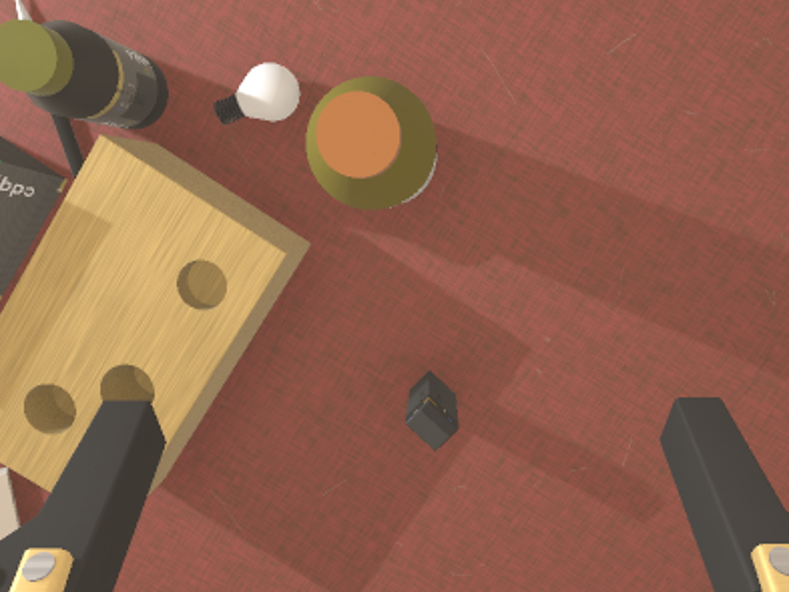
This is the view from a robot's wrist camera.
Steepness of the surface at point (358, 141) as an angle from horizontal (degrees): 0
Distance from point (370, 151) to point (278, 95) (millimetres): 145
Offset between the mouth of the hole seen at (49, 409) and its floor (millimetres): 27
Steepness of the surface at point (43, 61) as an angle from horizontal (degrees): 0
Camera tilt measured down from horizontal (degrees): 80
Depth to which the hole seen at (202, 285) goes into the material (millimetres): 15
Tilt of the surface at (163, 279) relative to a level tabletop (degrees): 0
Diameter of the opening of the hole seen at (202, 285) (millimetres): 26
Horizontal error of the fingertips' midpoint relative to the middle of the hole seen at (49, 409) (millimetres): 209
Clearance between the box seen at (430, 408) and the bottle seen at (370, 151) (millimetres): 103
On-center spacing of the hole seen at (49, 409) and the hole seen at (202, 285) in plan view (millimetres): 107
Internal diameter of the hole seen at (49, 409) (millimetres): 28
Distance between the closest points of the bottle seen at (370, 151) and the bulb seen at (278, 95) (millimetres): 30
